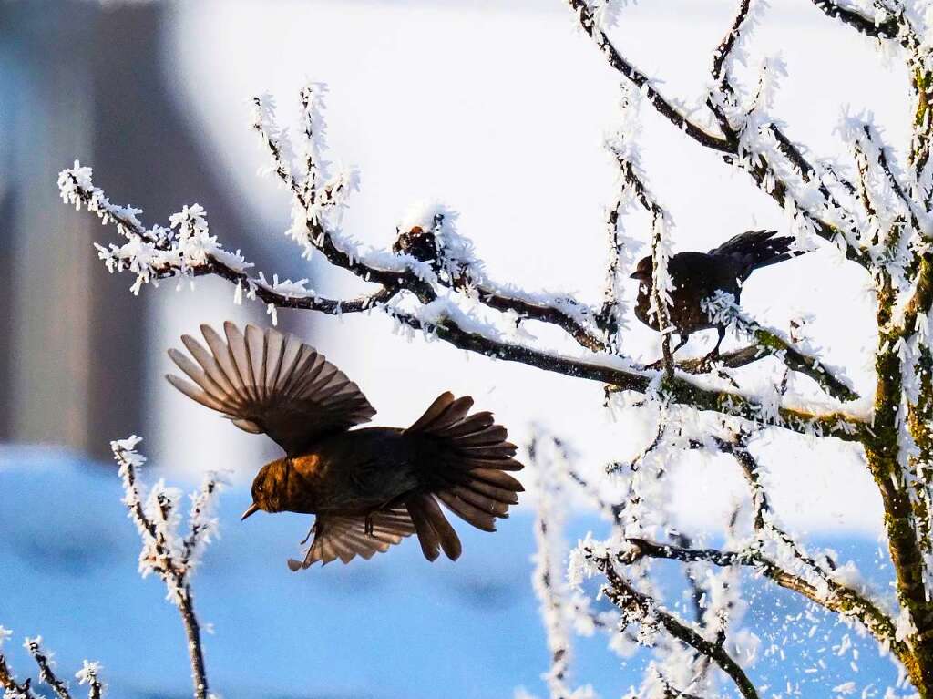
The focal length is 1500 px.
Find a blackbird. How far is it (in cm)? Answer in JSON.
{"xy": [348, 459], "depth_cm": 134.0}
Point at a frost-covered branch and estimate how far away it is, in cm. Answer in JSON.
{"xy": [424, 317], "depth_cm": 118.0}
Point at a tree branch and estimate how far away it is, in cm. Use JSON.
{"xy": [784, 580], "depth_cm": 135.1}
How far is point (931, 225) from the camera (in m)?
1.163
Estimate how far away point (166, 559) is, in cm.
144.2
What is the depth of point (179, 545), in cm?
145.5
